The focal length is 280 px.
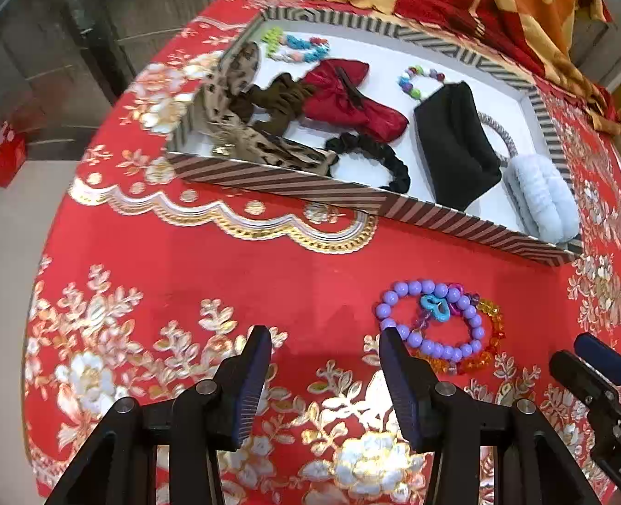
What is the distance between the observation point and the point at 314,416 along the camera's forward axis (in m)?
0.152

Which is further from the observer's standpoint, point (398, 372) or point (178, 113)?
point (178, 113)

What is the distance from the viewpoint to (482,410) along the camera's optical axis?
0.064m

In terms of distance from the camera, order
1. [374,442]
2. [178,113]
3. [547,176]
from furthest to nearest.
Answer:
1. [178,113]
2. [547,176]
3. [374,442]

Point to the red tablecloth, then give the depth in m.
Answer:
(245, 269), 0.178 m

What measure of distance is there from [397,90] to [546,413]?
0.326 meters

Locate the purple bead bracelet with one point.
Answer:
[428, 318]

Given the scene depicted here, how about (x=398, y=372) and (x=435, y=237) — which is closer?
(x=398, y=372)

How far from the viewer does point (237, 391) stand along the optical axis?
78mm

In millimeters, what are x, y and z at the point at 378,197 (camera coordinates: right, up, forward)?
(40, 33, 163)

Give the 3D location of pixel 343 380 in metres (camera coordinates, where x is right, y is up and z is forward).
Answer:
(0.020, -0.077, 0.159)

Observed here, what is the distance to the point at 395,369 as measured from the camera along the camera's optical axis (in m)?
0.093

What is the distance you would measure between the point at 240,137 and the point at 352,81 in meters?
0.116

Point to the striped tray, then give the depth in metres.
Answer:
[280,182], 0.171 metres

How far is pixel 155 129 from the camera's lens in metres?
0.210

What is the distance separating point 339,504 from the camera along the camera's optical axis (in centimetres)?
13.2

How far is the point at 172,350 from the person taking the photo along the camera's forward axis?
16.0cm

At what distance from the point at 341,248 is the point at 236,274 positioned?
70 millimetres

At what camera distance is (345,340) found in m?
0.166

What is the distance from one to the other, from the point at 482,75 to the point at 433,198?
0.689 ft
